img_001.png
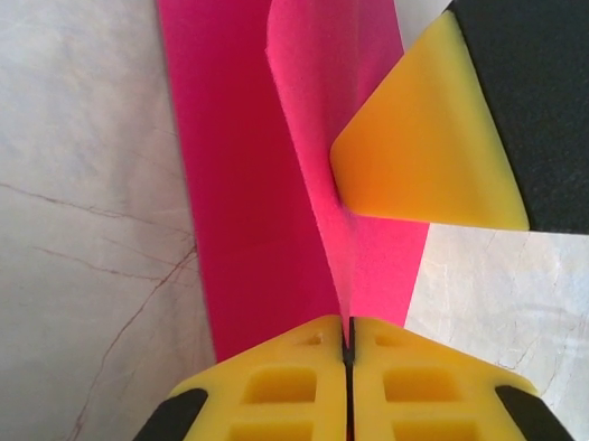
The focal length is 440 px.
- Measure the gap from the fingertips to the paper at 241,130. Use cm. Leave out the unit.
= 5.3
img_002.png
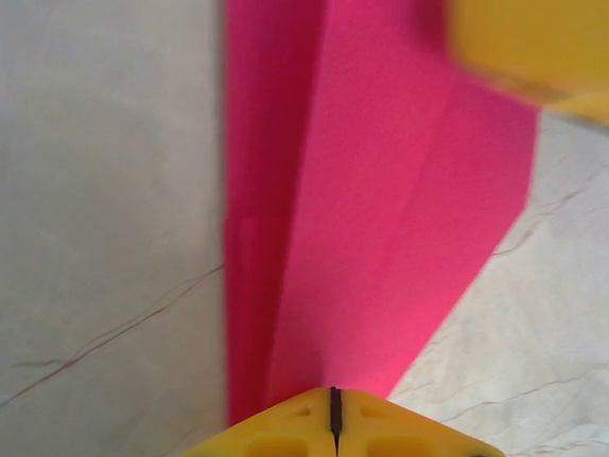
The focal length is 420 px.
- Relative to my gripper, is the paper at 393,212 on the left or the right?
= right
